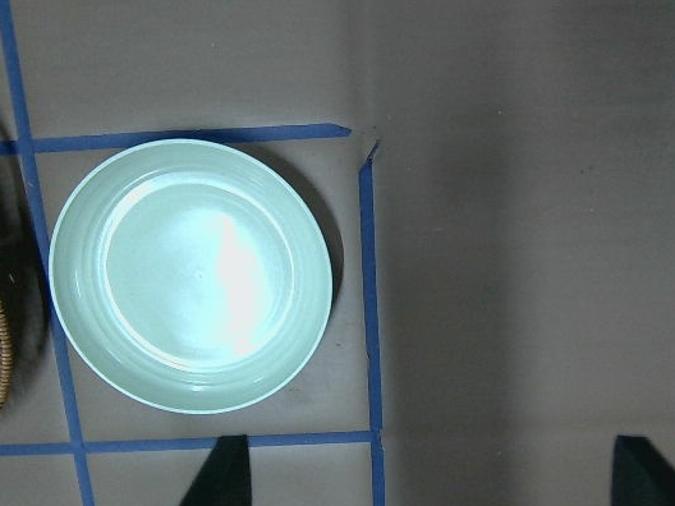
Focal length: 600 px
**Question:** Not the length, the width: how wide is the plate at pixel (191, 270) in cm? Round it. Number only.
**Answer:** 20

